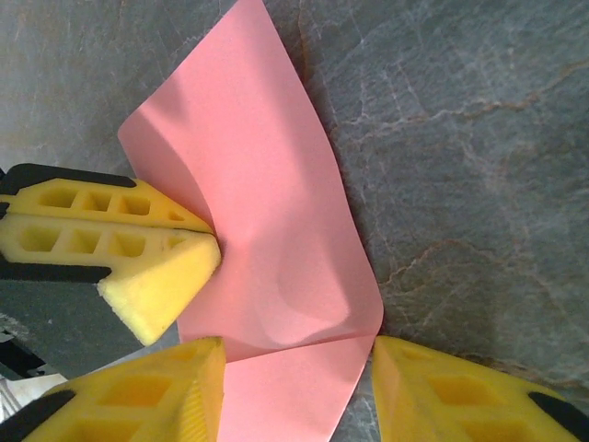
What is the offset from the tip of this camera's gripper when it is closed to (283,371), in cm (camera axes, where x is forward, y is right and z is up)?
(2.3, -0.5, -1.5)

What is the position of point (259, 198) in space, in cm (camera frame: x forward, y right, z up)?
(11.1, -1.2, 0.6)

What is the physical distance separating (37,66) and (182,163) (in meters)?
0.190

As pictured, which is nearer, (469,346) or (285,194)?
(469,346)

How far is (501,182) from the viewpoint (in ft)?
0.231

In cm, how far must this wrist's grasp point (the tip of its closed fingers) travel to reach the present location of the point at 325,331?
1.2

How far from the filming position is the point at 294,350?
111mm

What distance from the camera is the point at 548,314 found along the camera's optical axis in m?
0.068

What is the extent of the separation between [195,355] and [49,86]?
0.767ft

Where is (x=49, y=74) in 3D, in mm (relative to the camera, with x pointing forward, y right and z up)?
(226, -158, 91)

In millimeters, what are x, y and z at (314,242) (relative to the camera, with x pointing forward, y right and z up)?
(101, 5, -7)

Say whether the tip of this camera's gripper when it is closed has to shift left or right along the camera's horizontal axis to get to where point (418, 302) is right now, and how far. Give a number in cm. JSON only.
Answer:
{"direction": "right", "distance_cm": 2.8}

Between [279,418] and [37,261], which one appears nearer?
[37,261]

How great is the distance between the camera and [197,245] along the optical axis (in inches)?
4.66

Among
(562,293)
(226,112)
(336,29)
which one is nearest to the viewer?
(562,293)

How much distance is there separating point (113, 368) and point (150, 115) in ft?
0.310

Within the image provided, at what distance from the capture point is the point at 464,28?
70 millimetres

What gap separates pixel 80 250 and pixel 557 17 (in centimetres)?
12.7

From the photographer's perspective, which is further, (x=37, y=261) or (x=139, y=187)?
(x=139, y=187)

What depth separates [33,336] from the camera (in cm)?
10.6

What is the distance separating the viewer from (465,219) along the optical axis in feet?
0.248

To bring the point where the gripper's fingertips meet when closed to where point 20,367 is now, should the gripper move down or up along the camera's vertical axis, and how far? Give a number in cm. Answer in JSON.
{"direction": "down", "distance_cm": 1.8}

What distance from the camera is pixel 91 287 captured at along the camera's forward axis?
97 mm

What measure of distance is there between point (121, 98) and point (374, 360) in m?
0.158

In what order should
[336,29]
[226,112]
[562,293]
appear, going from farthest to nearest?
[226,112] → [336,29] → [562,293]

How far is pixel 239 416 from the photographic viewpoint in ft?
0.448

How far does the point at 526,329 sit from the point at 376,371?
0.113ft
